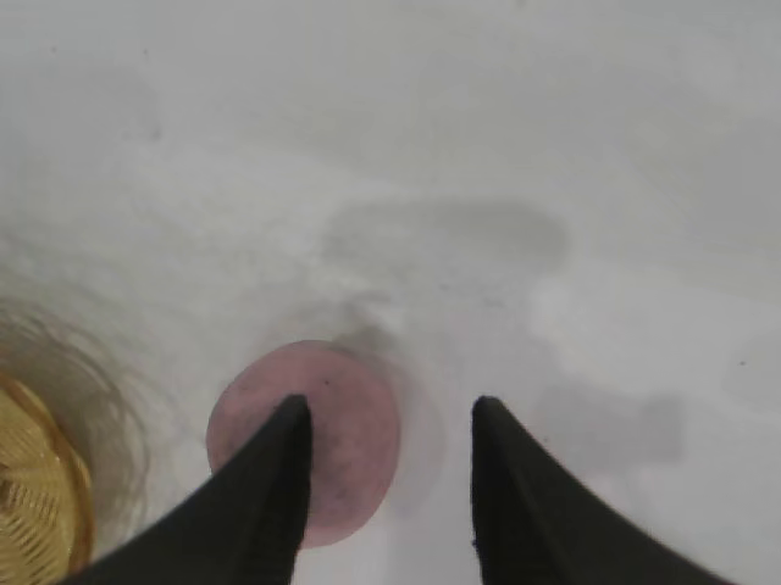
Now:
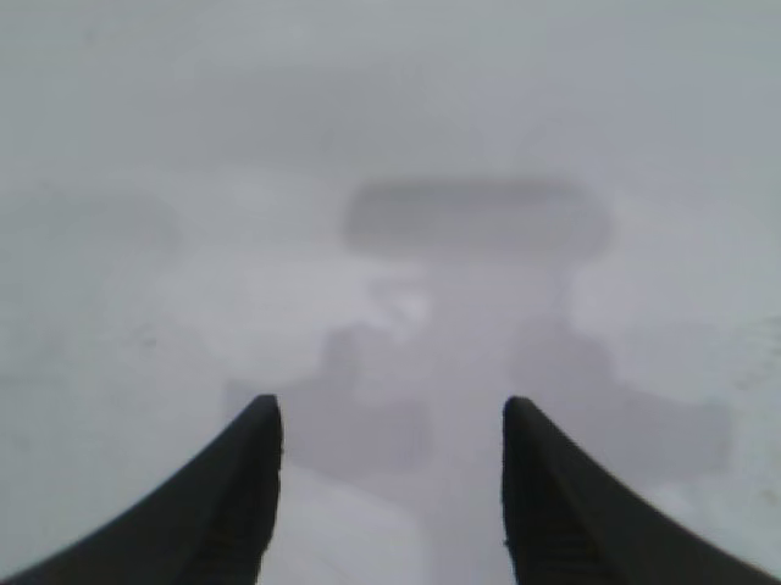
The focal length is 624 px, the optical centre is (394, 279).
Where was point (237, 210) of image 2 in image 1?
[609, 185]
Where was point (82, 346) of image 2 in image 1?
[407, 262]
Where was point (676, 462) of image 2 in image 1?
out of view
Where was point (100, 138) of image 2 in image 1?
[493, 69]
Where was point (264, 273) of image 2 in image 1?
[615, 254]
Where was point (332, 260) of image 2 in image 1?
[690, 264]
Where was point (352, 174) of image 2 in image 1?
[739, 190]
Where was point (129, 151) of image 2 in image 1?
[519, 92]
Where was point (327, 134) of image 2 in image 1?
[728, 144]
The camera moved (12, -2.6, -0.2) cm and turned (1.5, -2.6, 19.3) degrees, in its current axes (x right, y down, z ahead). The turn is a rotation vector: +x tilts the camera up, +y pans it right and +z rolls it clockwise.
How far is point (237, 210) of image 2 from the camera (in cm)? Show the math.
In image 1: (609, 185)
Lens distortion: small
With the camera's turn undone = (609, 185) rotated by (-1.5, 2.6, -19.3) degrees = (598, 129)
Parallax in x = 598 − 237 = 361 px
Pixels from centre = 598 − 394 = 204 px
Depth = (focal length × move right − pixels from centre × move ahead) ÷ parallax = (624 × 12 − 204 × (-0.2)) ÷ 361 = (7488 − (-40.8)) ÷ 361 = 7528.8 ÷ 361 = 20.9 cm
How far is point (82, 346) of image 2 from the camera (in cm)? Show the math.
In image 1: (407, 262)
Lens distortion: small
With the camera's turn undone = (407, 262) rotated by (-1.5, 2.6, -19.3) degrees = (431, 270)
Parallax in x = 431 − 82 = 349 px
Pixels from centre = 431 − 394 = 37 px
Depth = (focal length × move right − pixels from centre × move ahead) ÷ parallax = (624 × 12 − 37 × (-0.2)) ÷ 349 = (7488 − (-7.4)) ÷ 349 = 7495.4 ÷ 349 = 21.5 cm
